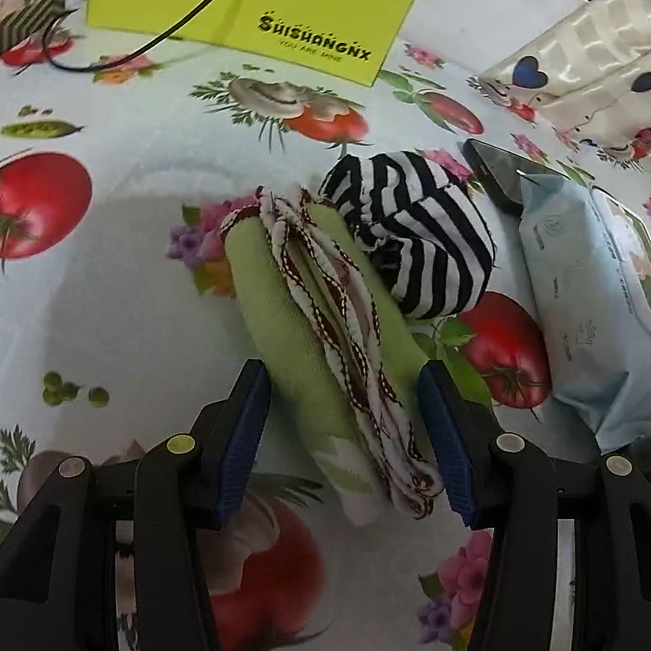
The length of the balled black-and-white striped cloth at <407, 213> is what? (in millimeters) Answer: 69 millimeters
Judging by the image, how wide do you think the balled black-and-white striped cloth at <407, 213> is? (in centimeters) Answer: 4.3 centimeters
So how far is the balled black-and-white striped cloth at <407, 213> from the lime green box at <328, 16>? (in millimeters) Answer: 217 millimeters
